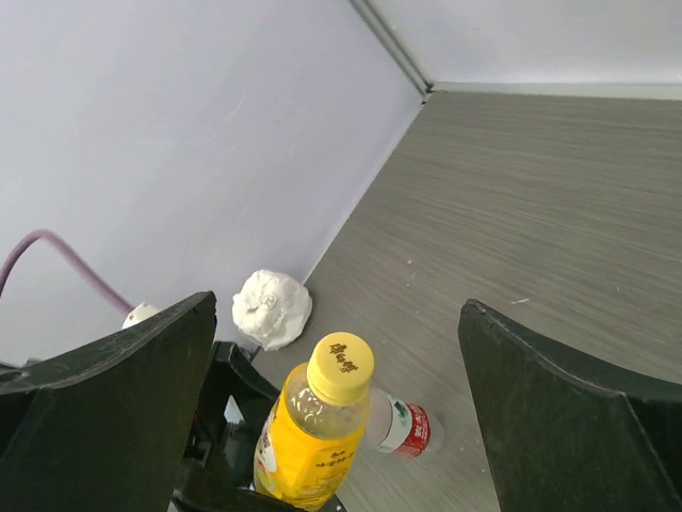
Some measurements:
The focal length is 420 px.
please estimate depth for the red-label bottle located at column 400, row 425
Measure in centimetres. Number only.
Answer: 46
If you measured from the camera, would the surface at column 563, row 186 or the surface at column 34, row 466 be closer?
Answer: surface at column 34, row 466
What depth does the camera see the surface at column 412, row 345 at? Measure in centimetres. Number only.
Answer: 63
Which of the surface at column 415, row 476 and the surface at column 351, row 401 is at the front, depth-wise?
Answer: surface at column 351, row 401
